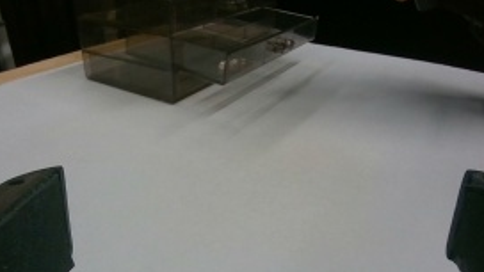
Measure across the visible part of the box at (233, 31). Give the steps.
Actual size ≈ 27.8 cm
Opposite edges: (82, 48), (316, 22)
Size in the image = √((316 − 82)² + (48 − 22)²) = 235 px
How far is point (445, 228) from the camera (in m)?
0.244
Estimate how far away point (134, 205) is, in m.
0.259
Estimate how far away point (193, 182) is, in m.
0.284
